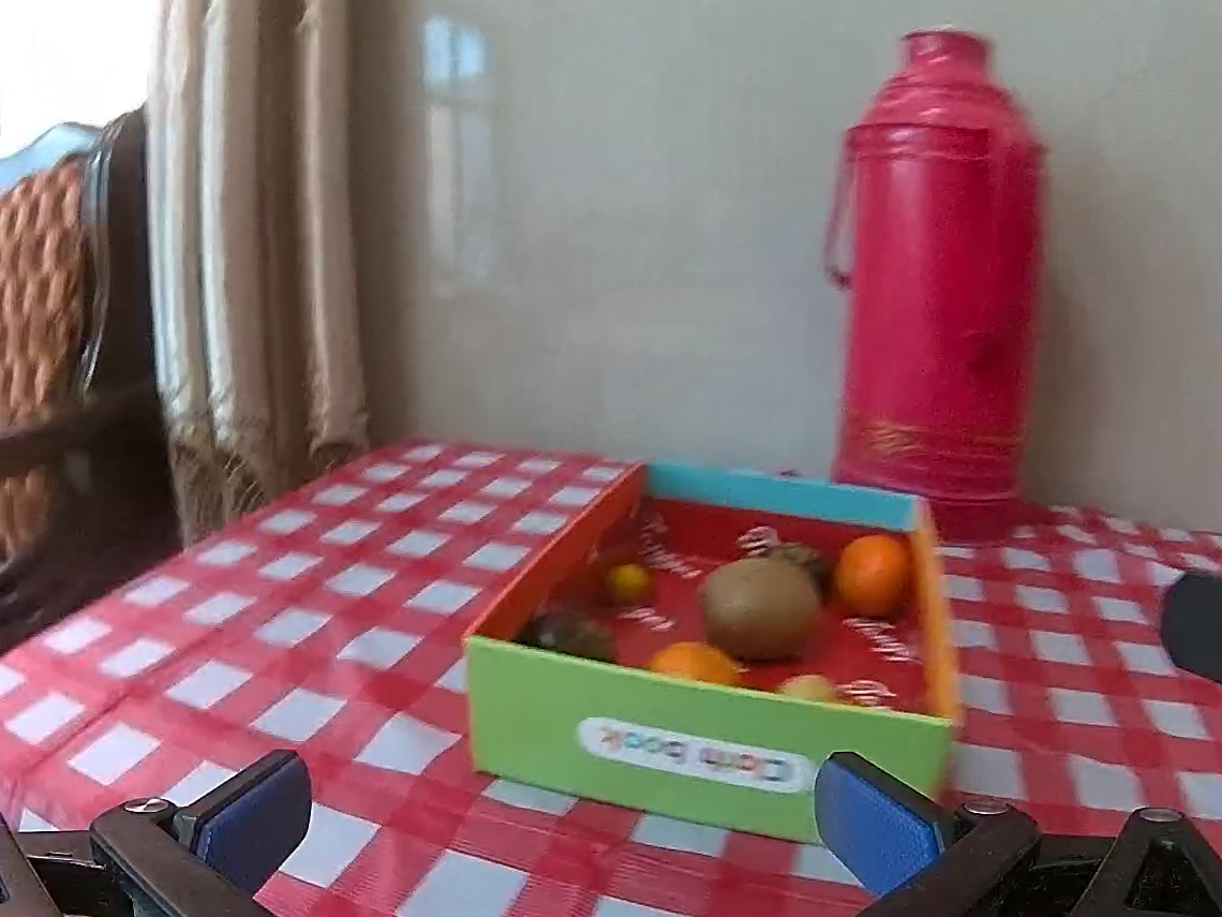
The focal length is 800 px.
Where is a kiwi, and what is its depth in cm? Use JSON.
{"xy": [759, 602], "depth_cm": 35.2}
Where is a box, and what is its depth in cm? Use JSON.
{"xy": [729, 756], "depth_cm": 24.8}
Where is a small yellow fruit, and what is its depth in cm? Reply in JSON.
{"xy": [628, 582], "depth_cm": 41.2}
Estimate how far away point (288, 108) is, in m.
0.640
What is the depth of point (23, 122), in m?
0.973
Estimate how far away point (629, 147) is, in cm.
63.3
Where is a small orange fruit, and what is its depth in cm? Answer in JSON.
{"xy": [873, 577], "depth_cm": 39.2}
